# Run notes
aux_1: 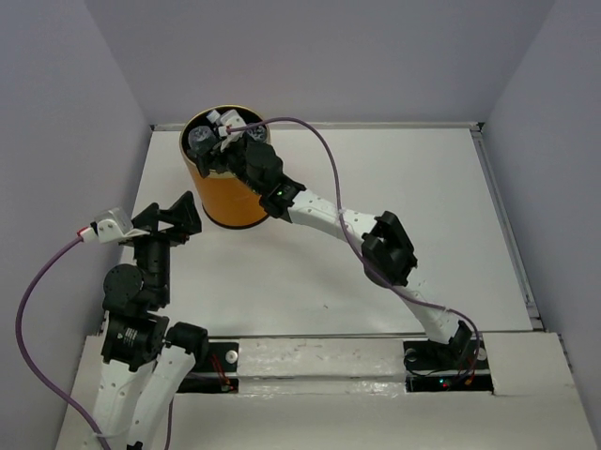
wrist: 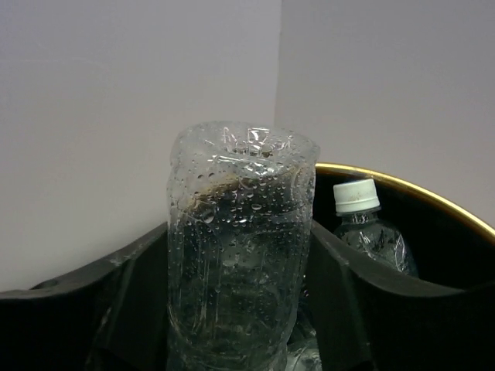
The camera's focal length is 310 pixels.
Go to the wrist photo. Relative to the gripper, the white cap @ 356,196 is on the right.
